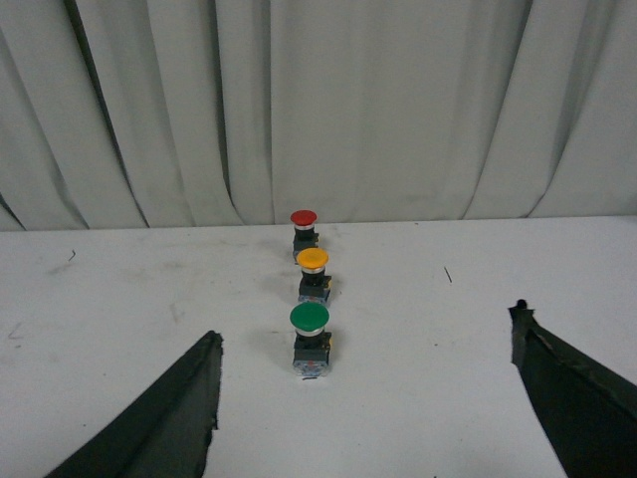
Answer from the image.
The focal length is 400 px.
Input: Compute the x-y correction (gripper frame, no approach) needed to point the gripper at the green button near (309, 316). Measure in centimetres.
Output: Shift 1.8 cm left and 18.6 cm down.
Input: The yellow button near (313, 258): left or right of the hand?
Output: Easy: left.
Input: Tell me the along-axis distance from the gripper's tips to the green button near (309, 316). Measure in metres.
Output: Roughly 0.225 m ahead of the tips.
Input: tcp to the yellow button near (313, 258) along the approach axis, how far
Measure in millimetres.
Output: The yellow button near (313, 258): 332 mm.
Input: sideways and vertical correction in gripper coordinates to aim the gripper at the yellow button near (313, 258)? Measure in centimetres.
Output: Go 1.6 cm left and 18.6 cm down.
